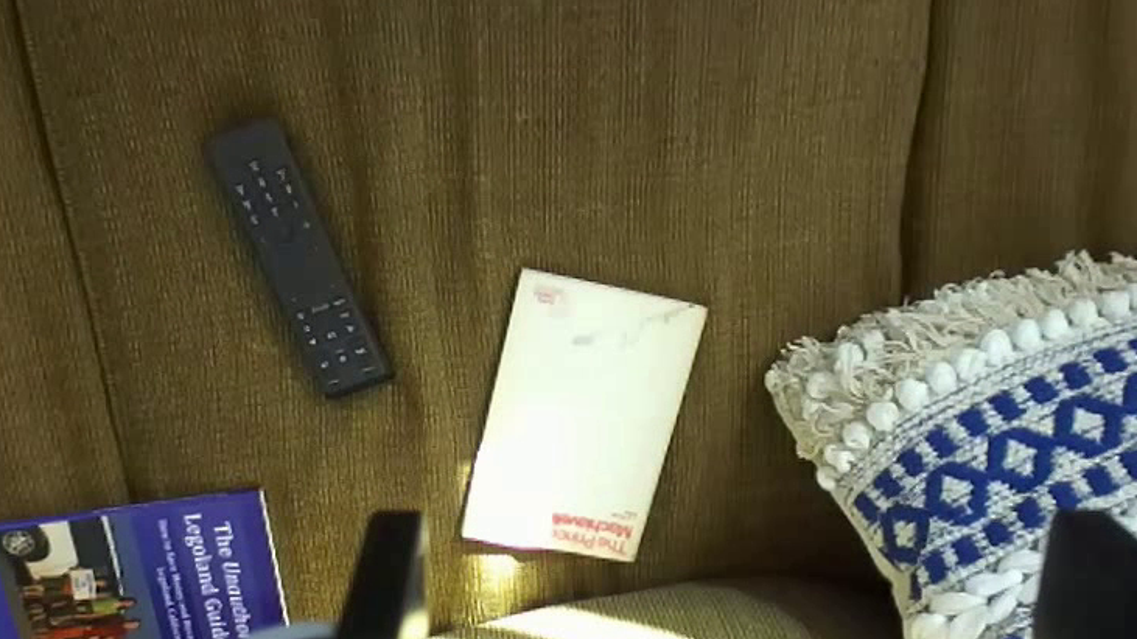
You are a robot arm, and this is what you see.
Input: A caption banner slides in from one edge of the photo. From which edge, top or bottom, must it come to cover the white booklet before the remote control?
Output: Bottom.
Input: Cropping in from just one edge, from which edge, bottom or top, would the remote control survive longer than the white booklet?
Output: Bottom.
Input: Sweeping your eyes across this photo in one direction, from which side, left or right, should you start so that the white booklet is seen before the remote control?
Output: Right.
Input: Is it wrong to say that the white booklet sits left of the remote control from the camera's point of view?
Output: Yes.
